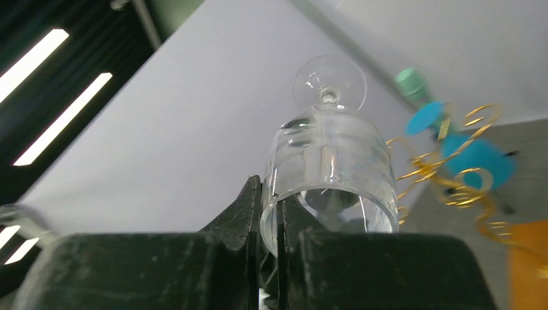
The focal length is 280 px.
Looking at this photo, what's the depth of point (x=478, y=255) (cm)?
3.3 cm
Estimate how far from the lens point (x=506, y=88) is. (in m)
0.723 m
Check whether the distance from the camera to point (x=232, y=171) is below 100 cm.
yes
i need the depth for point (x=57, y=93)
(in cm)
221.6 cm
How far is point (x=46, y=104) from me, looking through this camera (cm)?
219.4 cm
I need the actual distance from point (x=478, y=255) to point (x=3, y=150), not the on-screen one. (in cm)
296.8 cm
